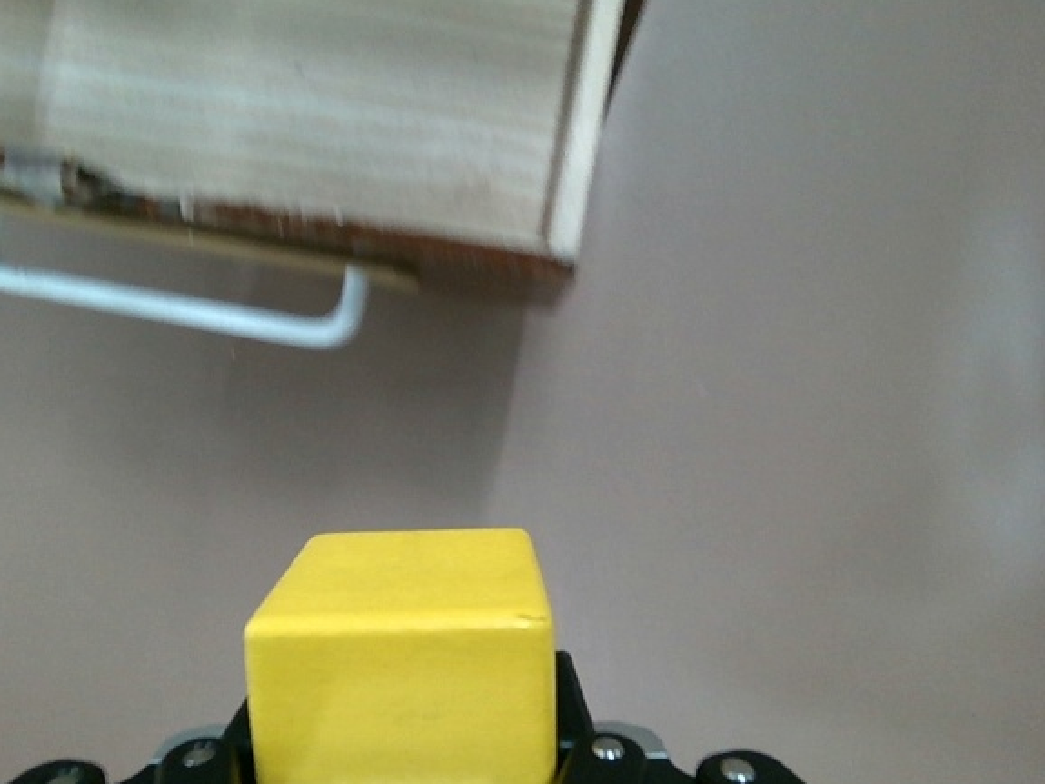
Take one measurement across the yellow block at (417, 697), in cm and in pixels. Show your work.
True span ~ 5.1 cm
Edges: (250, 701), (554, 694)
Apparent span = sqrt((554 - 250)**2 + (701 - 694)**2) = 304 px
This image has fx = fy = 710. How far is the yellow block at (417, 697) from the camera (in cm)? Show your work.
Distance = focal length * true span / apparent span = 710 * 5.1 / 304 = 11.9 cm
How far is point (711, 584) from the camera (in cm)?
40.7
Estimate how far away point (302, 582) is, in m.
0.134
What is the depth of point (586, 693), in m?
0.405
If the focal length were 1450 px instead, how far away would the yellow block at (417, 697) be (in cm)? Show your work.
Distance = focal length * true span / apparent span = 1450 * 5.1 / 304 = 24.3 cm
